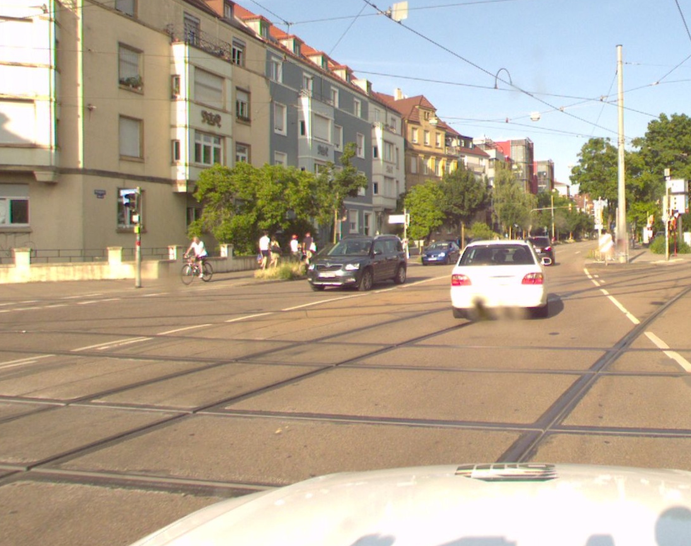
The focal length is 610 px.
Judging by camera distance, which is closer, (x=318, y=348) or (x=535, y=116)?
(x=318, y=348)

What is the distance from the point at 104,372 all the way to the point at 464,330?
5062mm

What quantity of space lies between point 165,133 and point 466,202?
23.9 m

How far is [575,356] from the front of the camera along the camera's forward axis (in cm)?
738

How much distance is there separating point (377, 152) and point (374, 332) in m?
52.3

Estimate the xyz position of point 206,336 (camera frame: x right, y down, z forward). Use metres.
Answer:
(-2.08, 0.99, 10.87)

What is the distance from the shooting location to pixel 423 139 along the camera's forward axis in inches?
2909

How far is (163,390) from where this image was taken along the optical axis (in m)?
7.04

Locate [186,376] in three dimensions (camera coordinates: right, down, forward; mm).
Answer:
(-1650, 1127, 7641)

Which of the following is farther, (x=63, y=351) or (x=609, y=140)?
(x=609, y=140)

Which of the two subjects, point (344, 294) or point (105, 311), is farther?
point (344, 294)

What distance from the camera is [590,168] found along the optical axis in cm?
5048

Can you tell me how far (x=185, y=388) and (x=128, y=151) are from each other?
2744cm

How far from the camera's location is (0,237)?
29445mm

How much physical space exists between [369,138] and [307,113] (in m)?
12.1

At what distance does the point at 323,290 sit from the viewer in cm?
1960

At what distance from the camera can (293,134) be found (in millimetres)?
44760

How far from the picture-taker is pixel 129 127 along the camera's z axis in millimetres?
32180

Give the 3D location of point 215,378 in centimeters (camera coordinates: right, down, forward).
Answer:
(-131, 113, 741)

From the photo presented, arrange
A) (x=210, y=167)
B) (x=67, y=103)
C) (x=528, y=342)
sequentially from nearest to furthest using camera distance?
1. (x=528, y=342)
2. (x=67, y=103)
3. (x=210, y=167)

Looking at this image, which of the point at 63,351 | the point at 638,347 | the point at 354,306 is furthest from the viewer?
the point at 354,306

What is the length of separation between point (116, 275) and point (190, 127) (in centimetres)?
1100

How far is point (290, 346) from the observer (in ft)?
30.8
